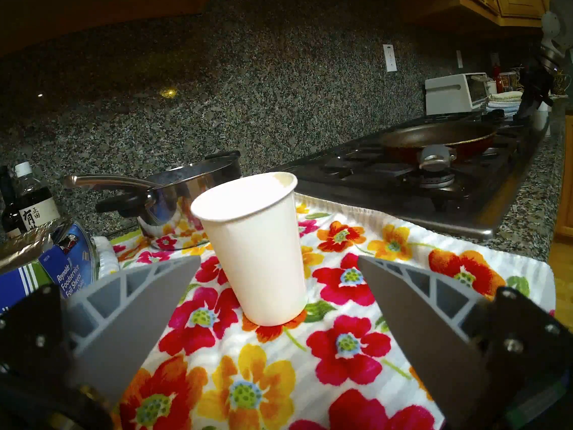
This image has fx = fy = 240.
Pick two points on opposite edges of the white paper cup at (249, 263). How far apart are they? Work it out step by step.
True span: about 12.2 cm
Edge pixels: (242, 177), (254, 322)
Span in pixels = sqrt((254 - 242)^2 + (322 - 177)^2) = 145 px
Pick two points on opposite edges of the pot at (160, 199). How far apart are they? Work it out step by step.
True span: about 11.4 cm
Edge pixels: (152, 175), (164, 248)
Span in pixels = sqrt((164 - 152)^2 + (248 - 175)^2) = 74 px
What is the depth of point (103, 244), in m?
0.376
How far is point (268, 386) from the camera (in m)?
0.141
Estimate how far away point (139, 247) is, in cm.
39.5
